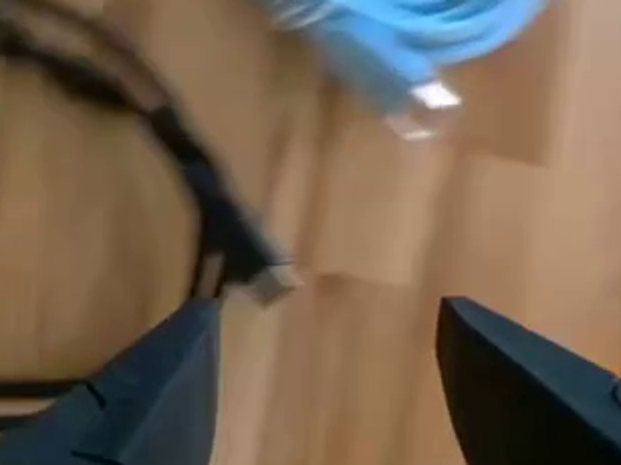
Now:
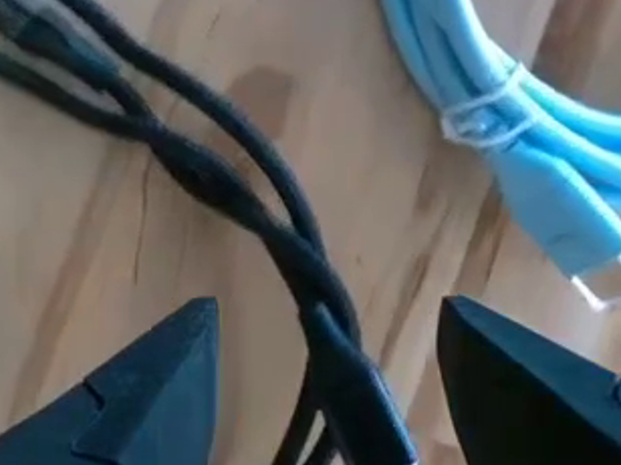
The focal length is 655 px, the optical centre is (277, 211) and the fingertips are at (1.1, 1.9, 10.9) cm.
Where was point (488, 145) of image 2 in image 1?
[308, 24]
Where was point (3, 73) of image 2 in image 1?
out of view
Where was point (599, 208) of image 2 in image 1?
[404, 57]
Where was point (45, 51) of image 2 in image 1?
out of view
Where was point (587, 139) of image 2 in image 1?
[396, 6]
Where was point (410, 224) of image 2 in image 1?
[263, 103]
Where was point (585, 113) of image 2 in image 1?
out of view
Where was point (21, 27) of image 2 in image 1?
out of view
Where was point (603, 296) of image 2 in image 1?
[421, 131]
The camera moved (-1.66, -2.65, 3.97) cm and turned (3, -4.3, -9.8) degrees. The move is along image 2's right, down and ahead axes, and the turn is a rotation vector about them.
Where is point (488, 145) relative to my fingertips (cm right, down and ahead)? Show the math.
In image 1: (308, 24)
Lens distortion: small
Corrected for the turn = (308, 24) rotated by (-3, 4.3, 9.8) degrees = (385, 71)
Parallax in x = 385 − 488 = -103 px
Pixels from centre = 385 − 277 = 108 px
Depth = (focal length × move right − pixels from centre × move ahead) ÷ parallax = (655 × (-1.66) − 108 × 3.97) ÷ (-103) = (-1087.3 − 428.76) ÷ (-103) = -1516.06 ÷ (-103) = 14.7 cm
Right of the camera = (x − centre x) × depth ÷ focal length = (488 − 277) × 14.7 ÷ 655 = 4.7 cm
Down from the camera = (y − centre y) × depth ÷ focal length = (145 − 211) × 14.7 ÷ 655 = -1.5 cm
From the fingertips = (right, down, depth) − fingertips = (4.7, -1.5, 14.7) − (1.1, 1.9, 10.9) = (3.6, -3.4, 3.8) cm
Between the fingers? no
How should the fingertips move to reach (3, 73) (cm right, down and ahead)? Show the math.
In image 1: out of view, so can't triangulate
Depth ≈ 14.4 cm
Right of the camera = (x − centre x) × depth ÷ focal length = (3 − 277) × 14.4 ÷ 655 = -6.0 cm
Down from the camera = (y − centre y) × depth ÷ focal length = (73 − 211) × 14.4 ÷ 655 = -3.0 cm
From the fingertips = (right, down, depth) − fingertips = (-6.0, -3.0, 14.4) − (1.1, 1.9, 10.9) = (-7.1, -4.9, 3.5) cm
Between the fingers? no
